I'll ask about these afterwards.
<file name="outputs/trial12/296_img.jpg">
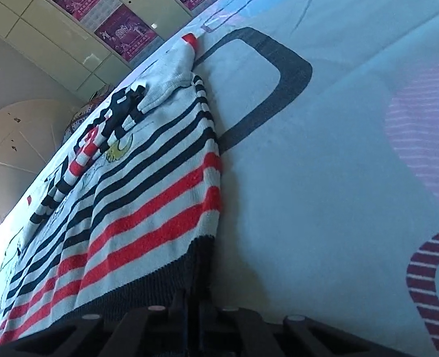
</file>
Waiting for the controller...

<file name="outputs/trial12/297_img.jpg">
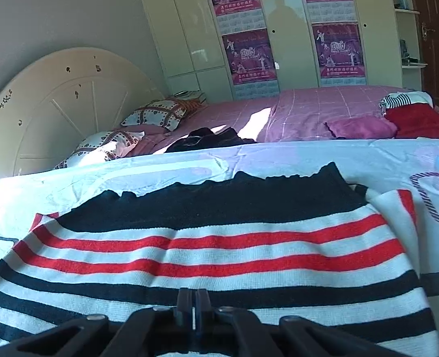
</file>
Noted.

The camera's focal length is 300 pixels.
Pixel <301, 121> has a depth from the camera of 126.6 centimetres.
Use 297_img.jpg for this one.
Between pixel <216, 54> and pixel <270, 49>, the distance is 45.9 centimetres.
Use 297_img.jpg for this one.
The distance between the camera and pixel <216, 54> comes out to 246.7 centimetres.
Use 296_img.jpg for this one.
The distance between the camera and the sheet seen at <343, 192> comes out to 13.7 centimetres.
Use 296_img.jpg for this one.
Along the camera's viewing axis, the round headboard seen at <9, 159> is 156.3 centimetres out.
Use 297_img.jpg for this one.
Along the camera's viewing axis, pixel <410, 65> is 217.6 centimetres out.
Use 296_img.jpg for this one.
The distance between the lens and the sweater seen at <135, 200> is 25.6 centimetres.
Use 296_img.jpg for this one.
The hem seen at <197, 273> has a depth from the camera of 14.5 centimetres.
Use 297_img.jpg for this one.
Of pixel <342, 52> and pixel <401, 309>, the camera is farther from pixel <342, 52>.
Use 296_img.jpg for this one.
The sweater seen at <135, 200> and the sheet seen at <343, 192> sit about 17.7 centimetres from each other.
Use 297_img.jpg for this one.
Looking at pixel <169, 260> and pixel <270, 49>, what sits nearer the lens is pixel <169, 260>.
